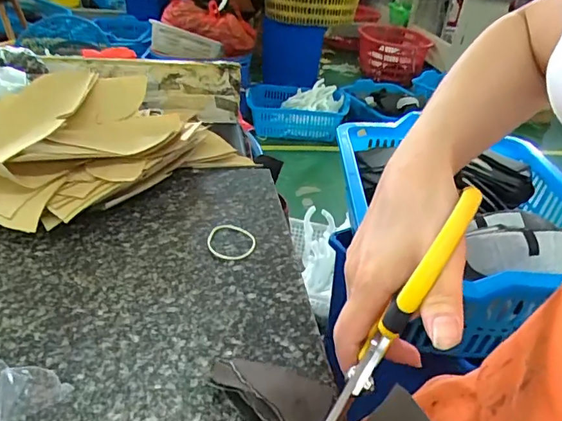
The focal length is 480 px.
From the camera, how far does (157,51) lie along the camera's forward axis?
223.0 centimetres

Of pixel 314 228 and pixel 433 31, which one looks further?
pixel 433 31

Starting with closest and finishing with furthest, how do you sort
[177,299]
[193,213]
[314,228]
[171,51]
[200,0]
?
[177,299], [193,213], [314,228], [200,0], [171,51]

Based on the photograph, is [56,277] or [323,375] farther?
[56,277]

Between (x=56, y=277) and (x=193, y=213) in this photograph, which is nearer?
(x=56, y=277)

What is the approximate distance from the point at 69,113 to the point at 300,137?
1832 millimetres

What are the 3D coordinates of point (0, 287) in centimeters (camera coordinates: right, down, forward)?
(-20.8, 5.7, 34.8)

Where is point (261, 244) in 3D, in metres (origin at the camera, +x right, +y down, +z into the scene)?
(-0.018, 0.030, 0.423)

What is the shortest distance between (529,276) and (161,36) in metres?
2.036

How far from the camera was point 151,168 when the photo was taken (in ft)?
1.489

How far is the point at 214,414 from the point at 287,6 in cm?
208.1

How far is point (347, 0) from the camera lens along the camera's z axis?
2.067m

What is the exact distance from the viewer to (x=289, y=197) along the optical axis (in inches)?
75.83

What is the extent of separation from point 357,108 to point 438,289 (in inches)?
78.28

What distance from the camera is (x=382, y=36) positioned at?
256.7cm

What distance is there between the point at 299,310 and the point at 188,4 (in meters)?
1.971

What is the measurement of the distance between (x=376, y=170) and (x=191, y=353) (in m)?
0.645

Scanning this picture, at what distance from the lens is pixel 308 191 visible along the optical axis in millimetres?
1966

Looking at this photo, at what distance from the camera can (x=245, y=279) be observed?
0.384m

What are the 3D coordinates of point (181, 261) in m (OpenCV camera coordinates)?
(-0.083, 0.042, 0.393)

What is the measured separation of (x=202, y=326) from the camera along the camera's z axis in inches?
13.28

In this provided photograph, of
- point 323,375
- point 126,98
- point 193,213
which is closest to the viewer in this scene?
point 323,375

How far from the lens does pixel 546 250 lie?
58.3cm
